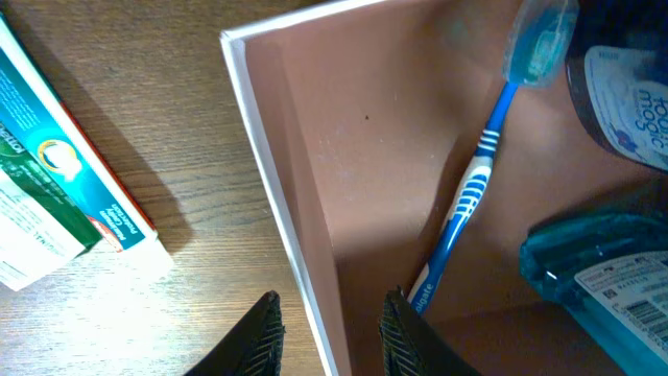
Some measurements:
Q1. Told to pick the object farther left in the photo, which should the robot choose: the blue bottle at (x=595, y=255) or the toothbrush handle at (x=472, y=188)?
A1. the toothbrush handle

Q2. Would choosing the toothbrush handle at (x=472, y=188) be an error if the request was for whichever of the toothbrush handle at (x=472, y=188) and the blue bottle at (x=595, y=255) is further right in the image?
A2. yes

